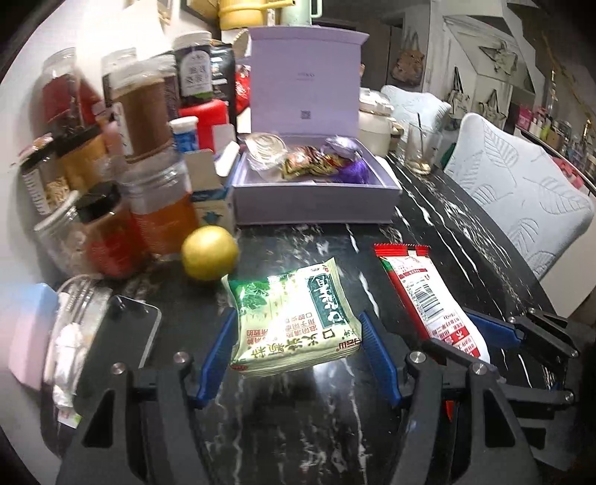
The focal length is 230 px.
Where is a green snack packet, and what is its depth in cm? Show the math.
Pixel: (297, 320)
Endpoints: (238, 326), (350, 309)
Size in pixels = √((350 − 238)² + (326 − 309)²) = 113 px
Actual size ≈ 6.0 cm
Distance from the camera = focal length × actual size ÷ size in pixels = 230 × 6.0 ÷ 113 = 12.2 cm
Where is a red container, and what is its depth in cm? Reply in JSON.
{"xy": [212, 113], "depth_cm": 26.9}
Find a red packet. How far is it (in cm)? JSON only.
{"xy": [437, 317], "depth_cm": 12.4}
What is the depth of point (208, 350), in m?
0.083
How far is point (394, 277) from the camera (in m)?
0.154
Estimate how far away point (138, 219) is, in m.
0.205
